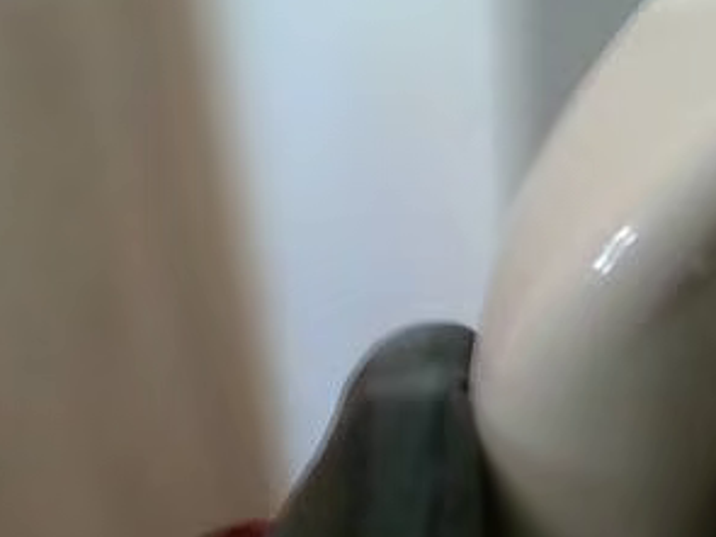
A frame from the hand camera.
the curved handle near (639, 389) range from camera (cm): 6
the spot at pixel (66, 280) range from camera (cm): 91
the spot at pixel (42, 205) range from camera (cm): 89
